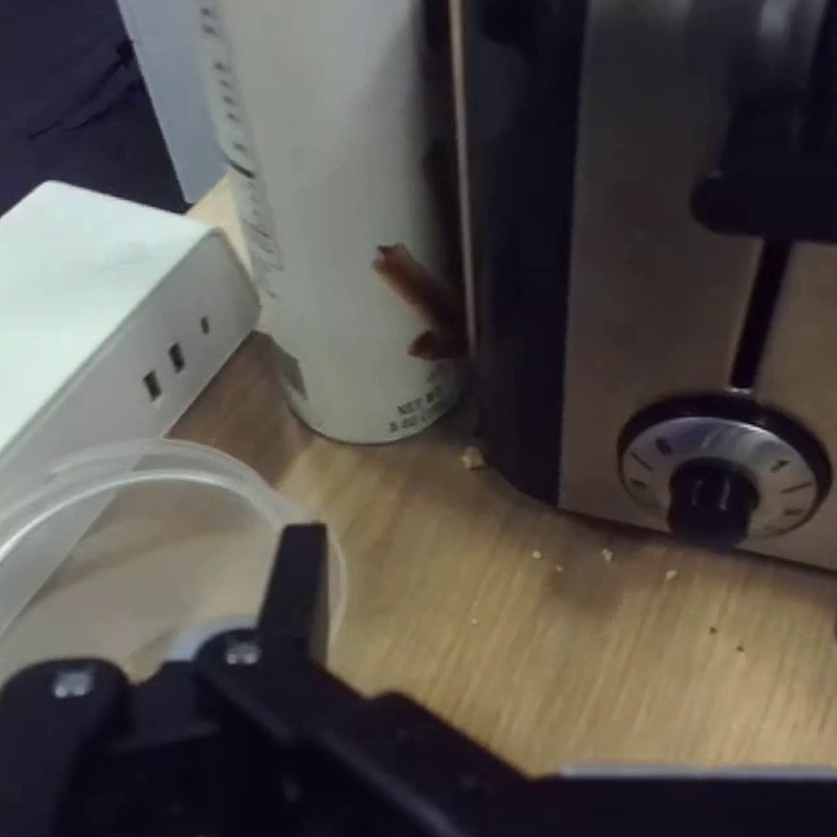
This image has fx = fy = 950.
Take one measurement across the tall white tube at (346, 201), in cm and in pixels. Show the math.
Actual size: about 5.3 cm
Endpoints: (240, 212), (429, 193)
Size in pixels = sqrt((429 - 240)^2 + (212 - 193)^2) = 190 px
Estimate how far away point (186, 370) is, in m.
0.32
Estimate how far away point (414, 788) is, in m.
0.09
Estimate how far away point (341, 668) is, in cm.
26.9
